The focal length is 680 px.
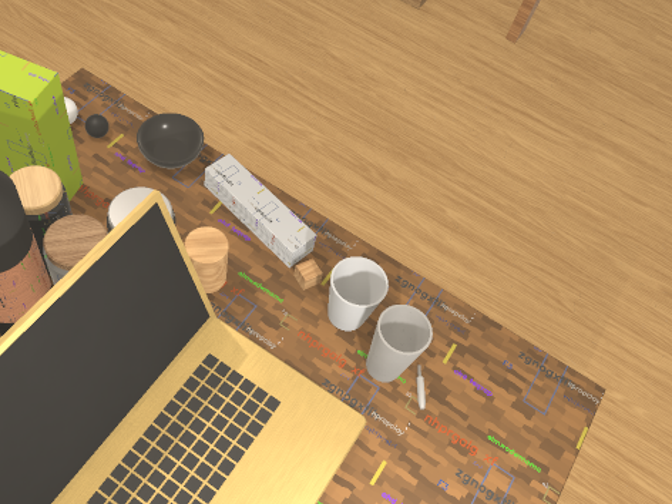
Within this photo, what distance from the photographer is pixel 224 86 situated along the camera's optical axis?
6.855 feet

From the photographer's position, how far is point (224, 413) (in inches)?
32.18

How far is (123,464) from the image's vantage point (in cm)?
76.5

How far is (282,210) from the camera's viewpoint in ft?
3.150

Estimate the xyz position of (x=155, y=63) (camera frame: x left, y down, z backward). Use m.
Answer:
(0.561, -0.587, -2.093)

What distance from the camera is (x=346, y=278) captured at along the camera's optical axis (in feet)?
2.983

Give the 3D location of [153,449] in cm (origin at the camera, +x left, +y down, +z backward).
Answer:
(21.4, 23.0, -77.9)

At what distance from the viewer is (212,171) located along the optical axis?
97.5 cm

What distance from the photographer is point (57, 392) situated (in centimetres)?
68.4

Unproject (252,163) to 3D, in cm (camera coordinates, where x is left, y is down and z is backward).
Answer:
(24.1, -25.5, -194.7)

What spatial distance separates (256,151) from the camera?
197.2 cm

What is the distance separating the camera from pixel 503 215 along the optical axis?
1.999m

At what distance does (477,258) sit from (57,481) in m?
1.388

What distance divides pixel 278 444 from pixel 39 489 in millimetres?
270
